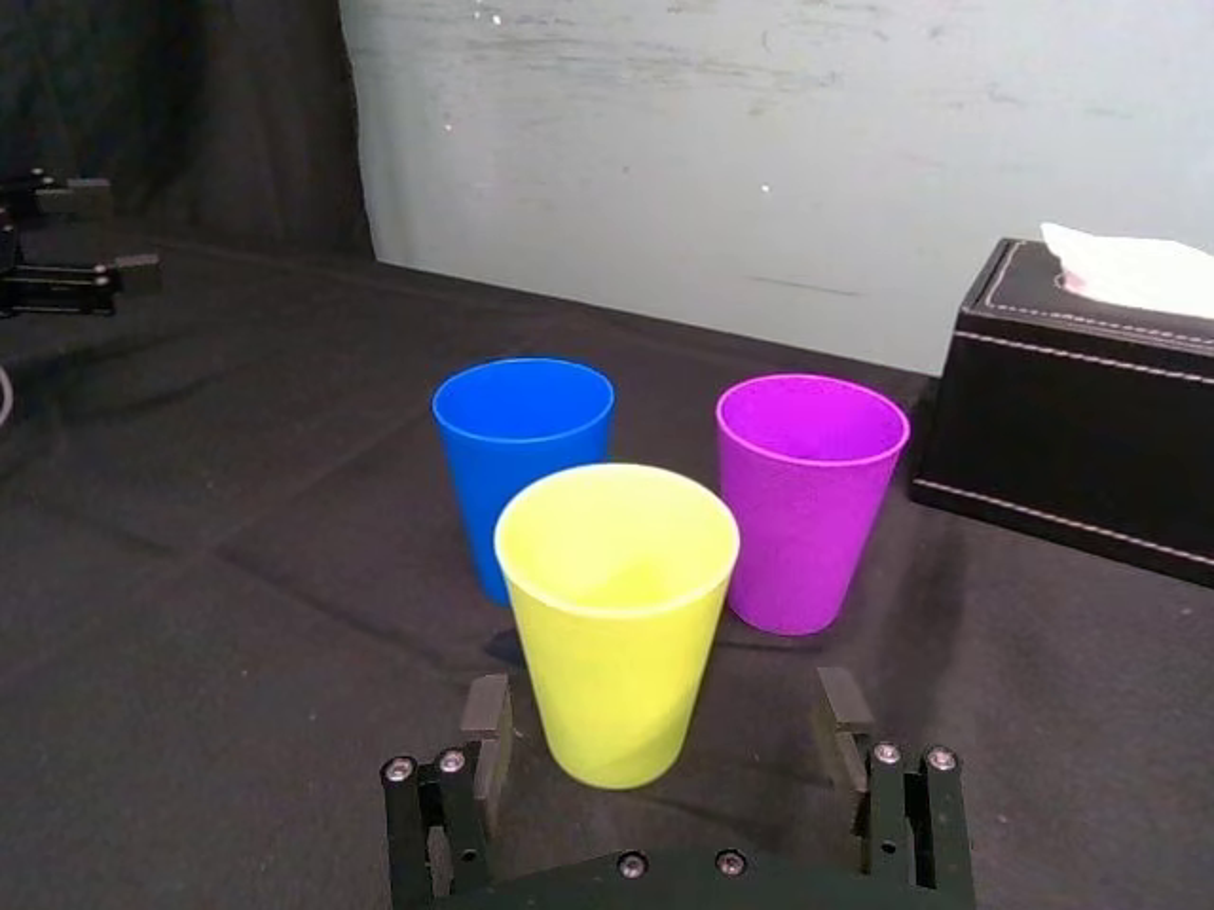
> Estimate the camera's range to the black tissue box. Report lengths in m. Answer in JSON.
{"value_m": 0.295}
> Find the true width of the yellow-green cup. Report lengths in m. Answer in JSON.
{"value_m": 0.054}
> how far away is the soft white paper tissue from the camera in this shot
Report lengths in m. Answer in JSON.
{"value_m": 0.306}
